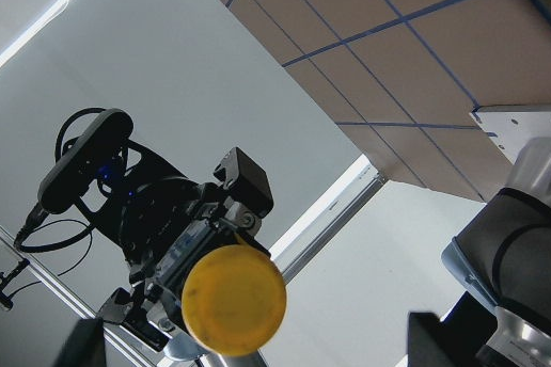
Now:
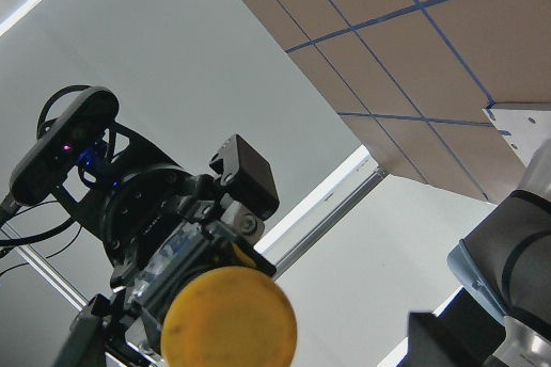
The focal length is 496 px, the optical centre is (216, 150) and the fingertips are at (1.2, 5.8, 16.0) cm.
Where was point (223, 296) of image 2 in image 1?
[228, 267]
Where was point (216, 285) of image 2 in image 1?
[222, 258]
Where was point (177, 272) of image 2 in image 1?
[190, 257]
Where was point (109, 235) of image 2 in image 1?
[127, 238]
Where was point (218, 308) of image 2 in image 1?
[224, 276]
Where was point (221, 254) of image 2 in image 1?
[225, 241]
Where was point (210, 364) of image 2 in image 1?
[220, 319]
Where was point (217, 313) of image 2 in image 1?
[224, 279]
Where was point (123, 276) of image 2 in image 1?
[142, 270]
